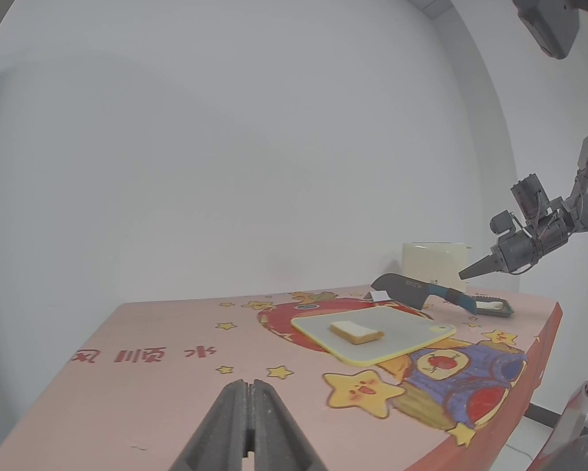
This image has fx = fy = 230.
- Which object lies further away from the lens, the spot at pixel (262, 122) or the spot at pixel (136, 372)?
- The spot at pixel (262, 122) is farther.
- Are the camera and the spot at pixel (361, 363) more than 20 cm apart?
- Yes
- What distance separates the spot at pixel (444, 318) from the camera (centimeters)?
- Approximately 45.0 cm.
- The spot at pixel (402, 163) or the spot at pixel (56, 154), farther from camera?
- The spot at pixel (402, 163) is the farther one.
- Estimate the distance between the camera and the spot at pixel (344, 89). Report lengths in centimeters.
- About 89.0 cm.
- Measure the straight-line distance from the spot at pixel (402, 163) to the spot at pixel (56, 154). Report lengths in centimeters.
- About 127.7 cm apart.
